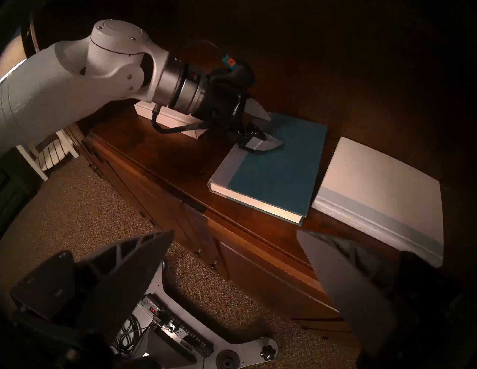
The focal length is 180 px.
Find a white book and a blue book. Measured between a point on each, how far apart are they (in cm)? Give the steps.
White book: pixel (370, 191), depth ~ 28.3 cm
Blue book: pixel (274, 181), depth ~ 29.0 cm
Difference in the image plane ~ 16.6 cm
Depth difference = 29.0 - 28.3 = 0.7 cm
Straight-line distance = sqrt(difference in the image plane**2 + depth difference**2) = sqrt(16.6**2 + 0.7**2) = 16.6 cm
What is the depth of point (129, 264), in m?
0.072
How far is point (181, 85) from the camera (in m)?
0.239
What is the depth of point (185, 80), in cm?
23.8
